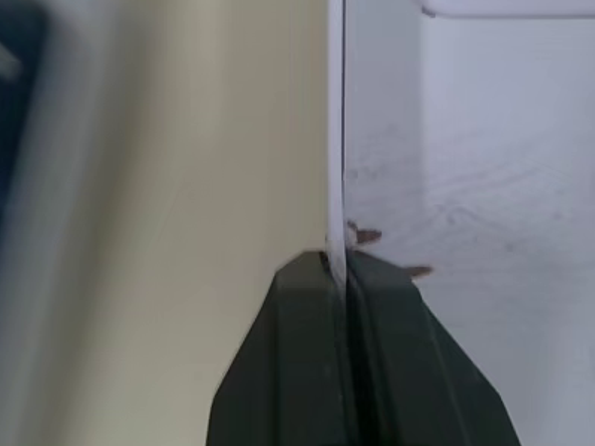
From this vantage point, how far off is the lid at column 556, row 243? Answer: about 11.0cm
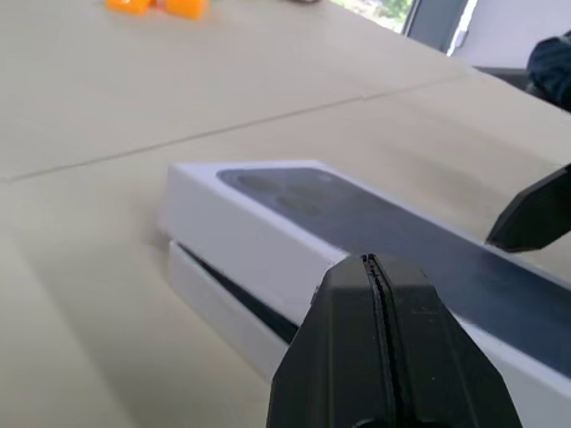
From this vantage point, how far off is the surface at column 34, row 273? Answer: about 15.8cm
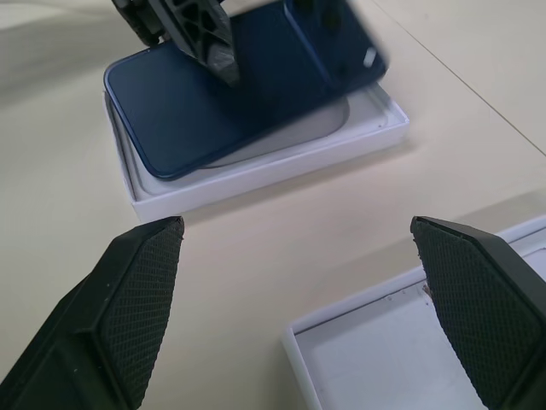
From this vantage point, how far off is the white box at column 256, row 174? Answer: about 19.0cm
